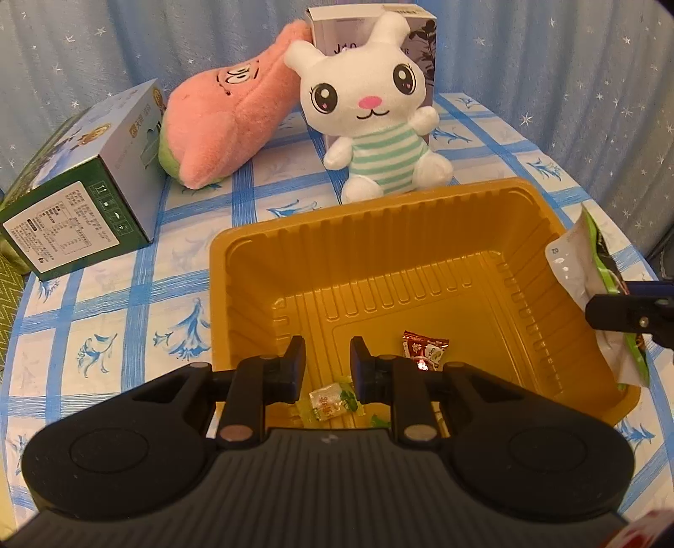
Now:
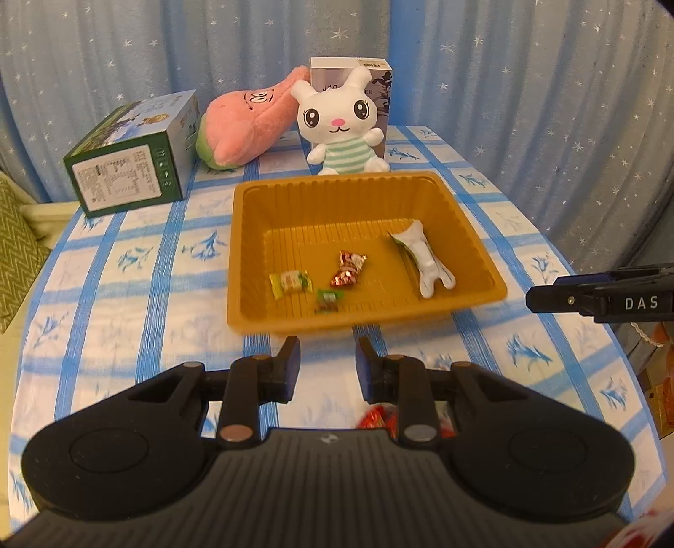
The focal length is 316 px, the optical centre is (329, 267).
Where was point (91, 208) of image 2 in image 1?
[41, 269]
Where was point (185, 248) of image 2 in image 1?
[158, 336]
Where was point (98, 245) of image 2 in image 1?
[55, 328]
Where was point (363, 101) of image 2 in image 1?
[406, 65]
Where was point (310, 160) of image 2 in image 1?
[328, 165]
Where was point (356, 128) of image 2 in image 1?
[399, 110]
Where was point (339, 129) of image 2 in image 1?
[373, 113]
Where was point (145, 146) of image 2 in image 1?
[78, 184]
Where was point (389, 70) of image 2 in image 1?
[430, 18]
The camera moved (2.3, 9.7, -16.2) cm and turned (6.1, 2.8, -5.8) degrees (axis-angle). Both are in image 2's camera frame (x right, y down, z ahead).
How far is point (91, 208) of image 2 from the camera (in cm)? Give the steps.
In image 1: (41, 269)
Lens distortion: too large to triangulate
Estimated depth ≈ 42.7 cm
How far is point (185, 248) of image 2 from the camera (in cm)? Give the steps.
In image 1: (158, 336)
Lens distortion: too large to triangulate
Estimated depth ≈ 39.6 cm
